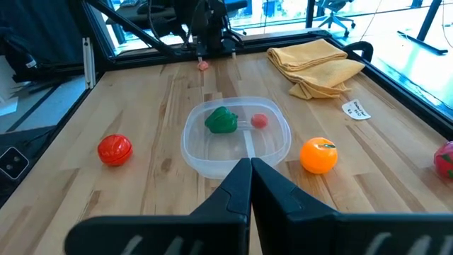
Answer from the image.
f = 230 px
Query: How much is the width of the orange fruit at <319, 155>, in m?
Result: about 0.053 metres
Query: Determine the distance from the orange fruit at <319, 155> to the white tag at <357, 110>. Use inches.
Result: about 8.1 inches
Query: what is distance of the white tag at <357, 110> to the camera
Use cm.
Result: about 46.4 centimetres
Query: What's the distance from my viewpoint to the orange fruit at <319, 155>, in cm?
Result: about 32.5 centimetres
